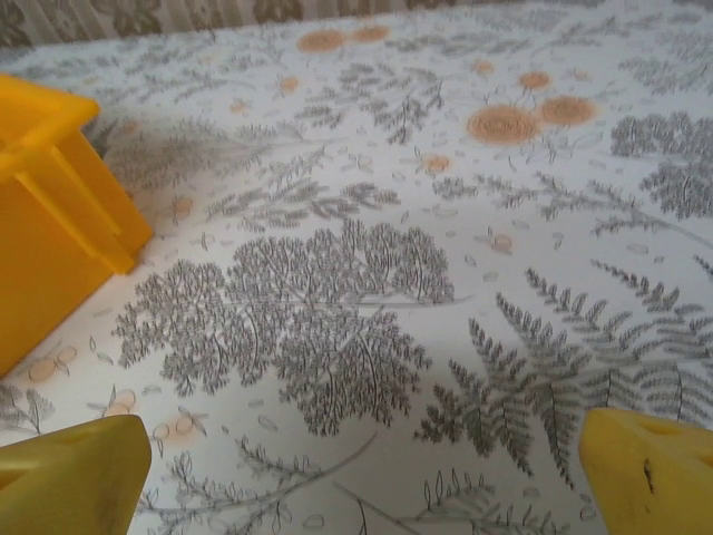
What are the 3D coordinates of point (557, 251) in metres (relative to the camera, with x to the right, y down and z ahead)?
(0.091, -0.007, 0.199)

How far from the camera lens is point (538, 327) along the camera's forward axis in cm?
17.7

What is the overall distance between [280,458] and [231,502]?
21 mm

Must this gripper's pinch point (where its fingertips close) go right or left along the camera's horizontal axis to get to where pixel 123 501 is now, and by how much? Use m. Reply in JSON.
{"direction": "left", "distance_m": 0.048}

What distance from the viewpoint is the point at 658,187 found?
0.22 meters

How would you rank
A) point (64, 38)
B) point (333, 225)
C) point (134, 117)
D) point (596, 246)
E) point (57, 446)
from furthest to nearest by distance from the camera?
point (64, 38) → point (134, 117) → point (333, 225) → point (596, 246) → point (57, 446)

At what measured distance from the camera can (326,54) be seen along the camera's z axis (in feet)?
1.12

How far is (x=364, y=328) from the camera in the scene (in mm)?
186

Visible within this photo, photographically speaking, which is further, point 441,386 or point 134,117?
point 134,117

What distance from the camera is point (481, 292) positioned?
0.19m

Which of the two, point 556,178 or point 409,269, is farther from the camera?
point 556,178

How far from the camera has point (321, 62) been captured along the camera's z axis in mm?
333

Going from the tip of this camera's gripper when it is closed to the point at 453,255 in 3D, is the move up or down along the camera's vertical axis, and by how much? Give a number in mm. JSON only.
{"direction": "up", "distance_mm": 41}

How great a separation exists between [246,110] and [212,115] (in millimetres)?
25

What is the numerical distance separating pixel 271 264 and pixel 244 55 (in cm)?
23.1

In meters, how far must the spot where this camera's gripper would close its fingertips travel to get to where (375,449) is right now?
0.07

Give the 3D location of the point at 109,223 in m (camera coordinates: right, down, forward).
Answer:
(-0.115, -0.020, 0.198)

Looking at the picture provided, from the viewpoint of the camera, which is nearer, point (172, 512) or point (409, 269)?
point (172, 512)

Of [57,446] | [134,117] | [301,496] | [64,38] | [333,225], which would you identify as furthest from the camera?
[64,38]

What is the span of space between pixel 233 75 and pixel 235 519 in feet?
1.01

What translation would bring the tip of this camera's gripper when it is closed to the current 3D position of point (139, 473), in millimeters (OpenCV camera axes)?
(-48, 8, -2)

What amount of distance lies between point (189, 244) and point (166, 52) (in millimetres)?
243

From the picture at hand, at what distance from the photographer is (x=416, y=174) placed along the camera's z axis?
0.24m

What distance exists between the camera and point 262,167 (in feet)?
0.86

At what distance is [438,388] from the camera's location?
6.53 inches

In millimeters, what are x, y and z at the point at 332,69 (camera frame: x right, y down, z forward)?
(-20, -148, 325)

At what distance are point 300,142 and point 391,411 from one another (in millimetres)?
180
